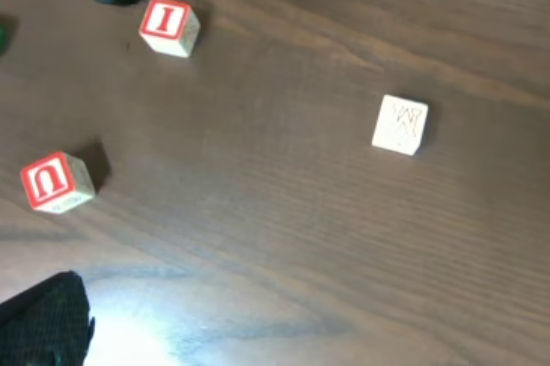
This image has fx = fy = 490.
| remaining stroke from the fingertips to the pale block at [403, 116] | 23 centimetres. |
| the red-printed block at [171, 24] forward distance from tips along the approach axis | 28 centimetres. |
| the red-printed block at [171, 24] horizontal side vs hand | Left. |
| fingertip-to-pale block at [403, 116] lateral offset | 5 centimetres to the right. |
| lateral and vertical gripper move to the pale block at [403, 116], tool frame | 5 centimetres to the right, 6 centimetres down. |
